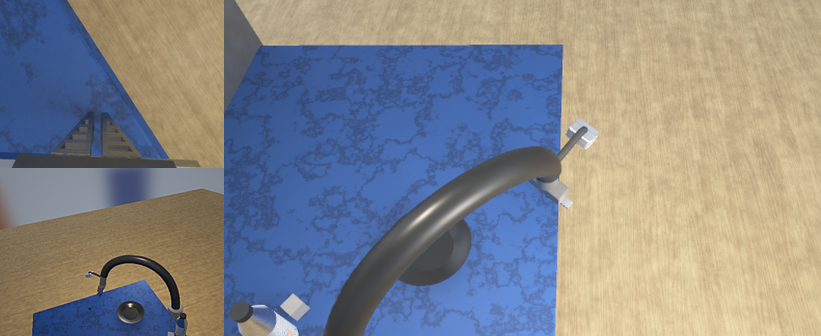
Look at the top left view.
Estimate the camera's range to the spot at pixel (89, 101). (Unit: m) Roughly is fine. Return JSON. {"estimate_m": 0.15}
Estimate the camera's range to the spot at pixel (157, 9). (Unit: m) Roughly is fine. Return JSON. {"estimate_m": 0.93}
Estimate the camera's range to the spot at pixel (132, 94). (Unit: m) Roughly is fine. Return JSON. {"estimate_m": 1.06}
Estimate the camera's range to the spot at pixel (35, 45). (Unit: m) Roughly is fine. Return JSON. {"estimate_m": 0.15}
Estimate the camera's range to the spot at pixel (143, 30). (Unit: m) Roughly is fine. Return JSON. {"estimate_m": 0.96}
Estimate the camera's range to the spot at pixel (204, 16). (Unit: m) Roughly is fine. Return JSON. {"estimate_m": 0.91}
